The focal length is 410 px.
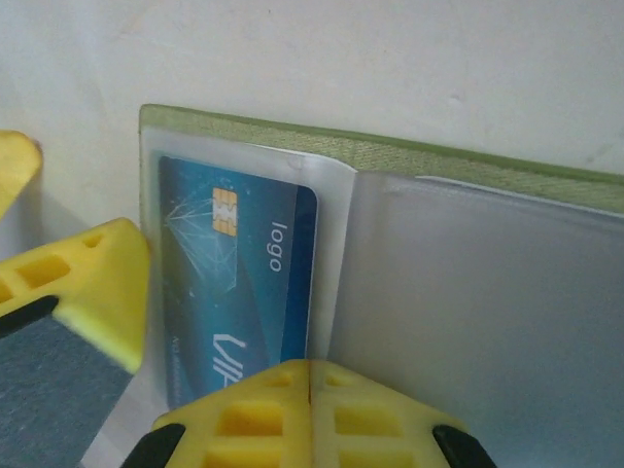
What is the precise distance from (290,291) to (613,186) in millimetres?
67

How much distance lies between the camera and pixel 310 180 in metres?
0.094

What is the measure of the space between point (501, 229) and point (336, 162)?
0.119 ft

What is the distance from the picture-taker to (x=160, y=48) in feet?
0.366

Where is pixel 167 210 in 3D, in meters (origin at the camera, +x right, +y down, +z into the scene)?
(-0.043, -0.007, 0.120)

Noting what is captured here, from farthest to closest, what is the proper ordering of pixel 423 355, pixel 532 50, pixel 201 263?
pixel 201 263
pixel 423 355
pixel 532 50

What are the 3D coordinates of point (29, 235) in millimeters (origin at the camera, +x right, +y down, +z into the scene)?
(-135, 0, 189)

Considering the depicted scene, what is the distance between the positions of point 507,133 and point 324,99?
37 mm

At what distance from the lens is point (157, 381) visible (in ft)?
0.501

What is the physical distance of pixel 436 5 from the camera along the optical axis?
7.1 centimetres

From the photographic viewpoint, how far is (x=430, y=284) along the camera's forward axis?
0.083 m

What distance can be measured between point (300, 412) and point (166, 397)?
0.334 feet

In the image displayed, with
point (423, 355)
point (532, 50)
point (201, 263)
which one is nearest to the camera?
point (532, 50)

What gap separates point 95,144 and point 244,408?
113 mm

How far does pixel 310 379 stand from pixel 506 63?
6.7 cm

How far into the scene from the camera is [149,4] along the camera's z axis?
0.110 meters

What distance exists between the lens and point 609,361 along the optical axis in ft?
0.224

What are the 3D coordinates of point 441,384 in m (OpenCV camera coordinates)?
(0.028, 0.032, 0.087)

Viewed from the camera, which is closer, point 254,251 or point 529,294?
point 529,294

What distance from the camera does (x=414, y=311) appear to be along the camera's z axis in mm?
87

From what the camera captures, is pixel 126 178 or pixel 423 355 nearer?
pixel 423 355

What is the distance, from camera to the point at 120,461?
18.9cm

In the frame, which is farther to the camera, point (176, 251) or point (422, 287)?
point (176, 251)
